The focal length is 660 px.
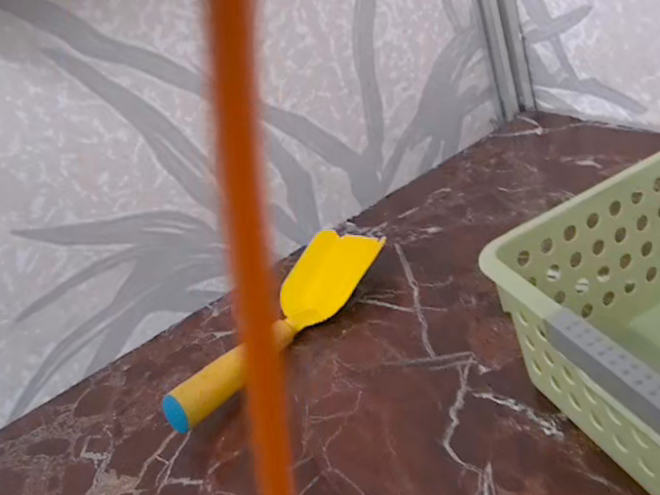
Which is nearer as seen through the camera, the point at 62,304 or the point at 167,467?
the point at 167,467

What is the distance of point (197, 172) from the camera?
60.1 centimetres

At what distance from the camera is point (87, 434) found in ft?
1.549

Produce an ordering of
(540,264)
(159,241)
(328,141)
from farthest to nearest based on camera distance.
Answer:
1. (328,141)
2. (159,241)
3. (540,264)

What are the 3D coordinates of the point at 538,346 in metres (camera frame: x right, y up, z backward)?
(0.104, -0.045, -0.344)

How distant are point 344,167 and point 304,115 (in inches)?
2.73

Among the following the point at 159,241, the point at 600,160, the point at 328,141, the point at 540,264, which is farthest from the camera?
the point at 328,141

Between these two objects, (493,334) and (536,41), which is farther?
(536,41)

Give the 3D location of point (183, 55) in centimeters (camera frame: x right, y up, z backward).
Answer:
(-13.1, 16.1, -56.4)

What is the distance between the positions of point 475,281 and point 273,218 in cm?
24.2

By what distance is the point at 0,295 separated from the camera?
21.63 inches

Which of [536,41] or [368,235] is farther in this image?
[536,41]

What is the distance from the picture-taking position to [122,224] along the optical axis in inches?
22.88

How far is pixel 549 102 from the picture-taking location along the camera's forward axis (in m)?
0.713

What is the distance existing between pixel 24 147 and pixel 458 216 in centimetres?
36.2

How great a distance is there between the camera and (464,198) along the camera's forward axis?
575 millimetres

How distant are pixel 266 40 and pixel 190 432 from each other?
33.2cm

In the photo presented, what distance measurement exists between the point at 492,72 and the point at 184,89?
348 mm

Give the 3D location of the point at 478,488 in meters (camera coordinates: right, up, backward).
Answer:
(0.071, -0.108, -0.339)

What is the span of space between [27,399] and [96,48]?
0.293 m

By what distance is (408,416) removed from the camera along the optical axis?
392mm

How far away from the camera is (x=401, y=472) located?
1.191 ft

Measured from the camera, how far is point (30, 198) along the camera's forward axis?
538 millimetres
